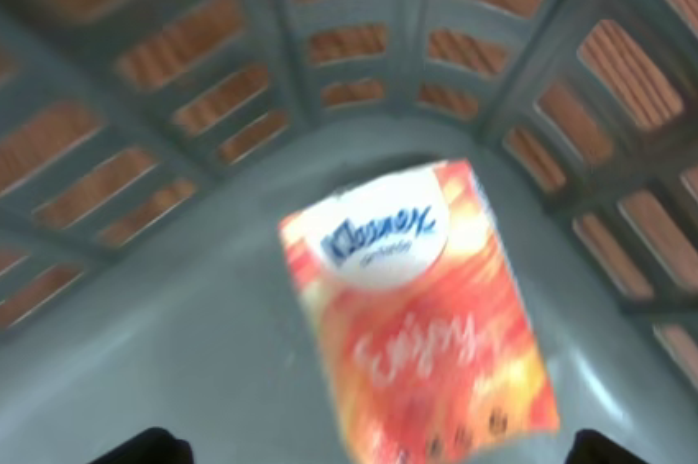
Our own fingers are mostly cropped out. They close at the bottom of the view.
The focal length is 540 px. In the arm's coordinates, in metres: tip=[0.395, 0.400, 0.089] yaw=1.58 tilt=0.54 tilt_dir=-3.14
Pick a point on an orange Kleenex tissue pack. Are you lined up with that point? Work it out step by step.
Orange Kleenex tissue pack: at (432, 363)
Where the gripper would land: (369, 411)
Gap right in the image ~ 0.016 m
Gap up in the image ~ 0.012 m
Image right, in the arm's axes = (cos(yaw), sin(yaw)) = (cos(1.58), sin(1.58)) = (-0.009, 1.000)
Image up, in the arm's axes = (-sin(yaw), cos(yaw)) = (-1.000, -0.009)
Move = gap right * image right + gap up * image up = 0.016 * (-0.009, 1.000) + 0.012 * (-1.000, -0.009) = (-0.012, 0.016) m
Target = tip + move = (0.395, 0.400) + (-0.012, 0.016) = (0.383, 0.416) m
Length of the move = sqrt((-0.012)**2 + 0.016**2) = 0.02000 m
Lined up (within 0.02 m)? 0.02000 >= 0.02, so no
